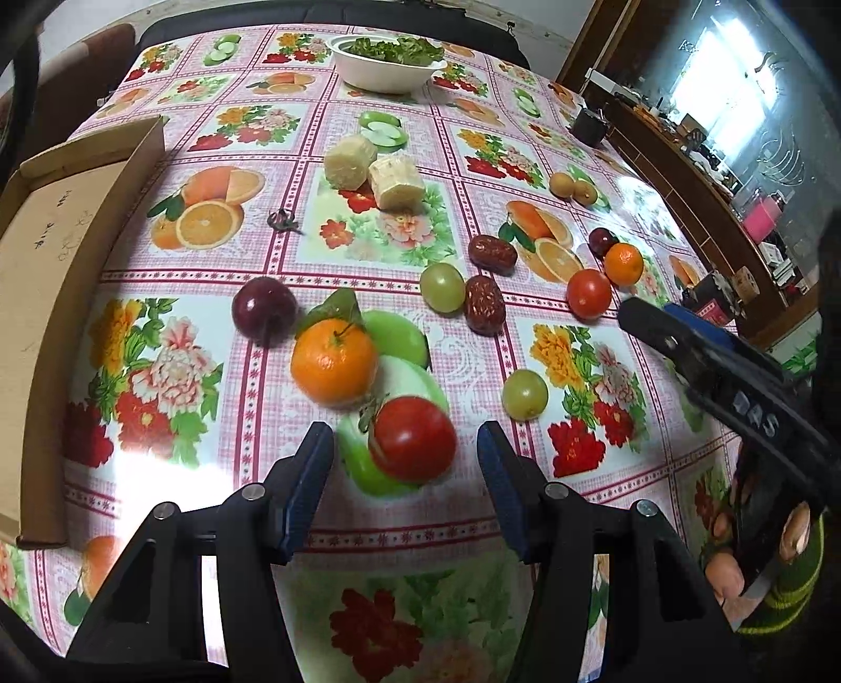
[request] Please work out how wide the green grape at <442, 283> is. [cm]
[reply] 2.2cm
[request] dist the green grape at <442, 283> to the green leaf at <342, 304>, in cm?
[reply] 5.5cm
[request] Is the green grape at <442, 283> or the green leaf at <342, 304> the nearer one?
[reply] The green leaf
